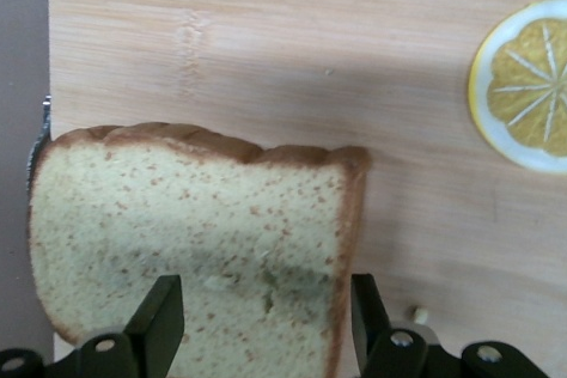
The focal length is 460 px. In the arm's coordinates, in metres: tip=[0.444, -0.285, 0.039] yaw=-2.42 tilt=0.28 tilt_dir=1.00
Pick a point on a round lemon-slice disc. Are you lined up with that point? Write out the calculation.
Round lemon-slice disc: at (566, 90)
Spot straight below the gripper: (278, 273)
Gap right in the image ≈ 0.097 m
Gap up in the image ≈ 0.071 m
Image right, in the arm's axes = (cos(yaw), sin(yaw)) = (cos(-2.42), sin(-2.42)) = (-0.751, -0.661)
Image up, in the arm's axes = (-sin(yaw), cos(yaw)) = (0.661, -0.751)
Move = gap right · image right + gap up · image up = 0.097 · (-0.751, -0.661) + 0.071 · (0.661, -0.751) = (-0.026, -0.117) m
Goal = tip + move = (0.444, -0.285) + (-0.026, -0.117) = (0.418, -0.402) m
Distance to move = √((-0.026)² + (-0.117)²) = 0.120 m
Lined up (within 0.02 m)? 0.120 ≥ 0.02, so no
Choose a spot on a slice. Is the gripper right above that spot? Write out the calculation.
Slice: at (135, 203)
Spot straight below the gripper: (278, 273)
Gap right in the image ≈ -0.060 m
Gap up in the image ≈ 0.024 m
Image right, in the arm's axes = (cos(yaw), sin(yaw)) = (cos(-2.42), sin(-2.42)) = (-0.751, -0.661)
Image up, in the arm's axes = (-sin(yaw), cos(yaw)) = (0.661, -0.751)
Move = gap right · image right + gap up · image up = -0.060 · (-0.751, -0.661) + 0.024 · (0.661, -0.751) = (0.061, 0.022) m
Goal = tip + move = (0.444, -0.285) + (0.061, 0.022) = (0.505, -0.263) m
Distance to move = √(0.061² + 0.022²) = 0.065 m
Lined up (within 0.02 m)? 0.065 ≥ 0.02, so no
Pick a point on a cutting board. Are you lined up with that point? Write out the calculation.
Cutting board: at (516, 255)
Spot straight below the gripper: (278, 273)
Gap right in the image ≈ 0.087 m
Gap up in the image ≈ 0.009 m
Image right, in the arm's axes = (cos(yaw), sin(yaw)) = (cos(-2.42), sin(-2.42)) = (-0.751, -0.661)
Image up, in the arm's axes = (-sin(yaw), cos(yaw)) = (0.661, -0.751)
Move = gap right · image right + gap up · image up = 0.087 · (-0.751, -0.661) + 0.009 · (0.661, -0.751) = (-0.059, -0.064) m
Goal = tip + move = (0.444, -0.285) + (-0.059, -0.064) = (0.385, -0.349) m
Distance to move = √((-0.059)² + (-0.064)²) = 0.087 m
Lined up (within 0.02 m)? 0.087 ≥ 0.02, so no
